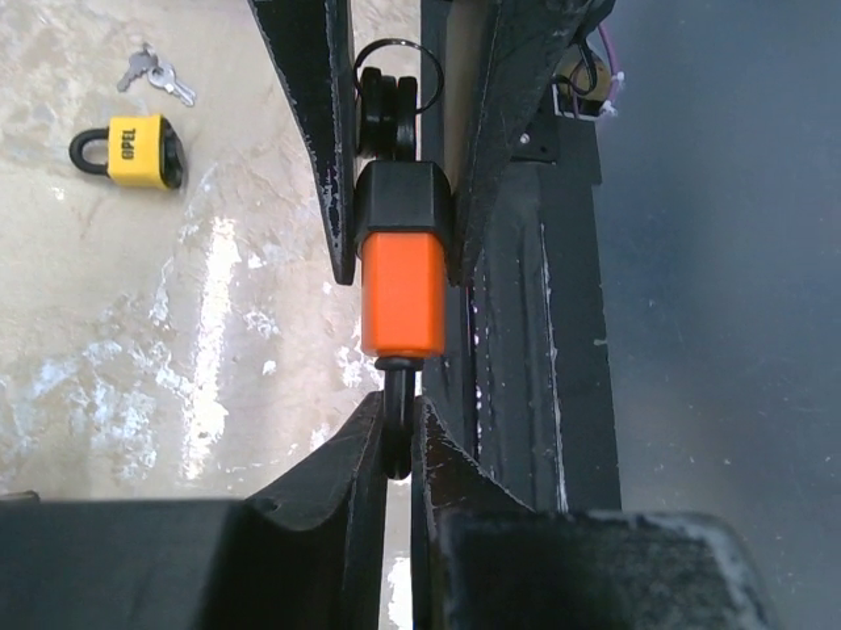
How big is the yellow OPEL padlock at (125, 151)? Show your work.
Physical size ≈ 7.3 cm
Edges: (68, 151), (183, 151)
Size in the image = 183 - 68 = 115 px
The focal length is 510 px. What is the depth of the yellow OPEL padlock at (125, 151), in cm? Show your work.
Depth = focal length × physical size / size in the image = 510 × 7.3 / 115 = 32.4 cm
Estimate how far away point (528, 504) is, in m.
0.365
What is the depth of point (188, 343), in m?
0.341
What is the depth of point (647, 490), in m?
0.387
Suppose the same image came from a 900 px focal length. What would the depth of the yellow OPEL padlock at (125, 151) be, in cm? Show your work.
Depth = focal length × physical size / size in the image = 900 × 7.3 / 115 = 57.1 cm
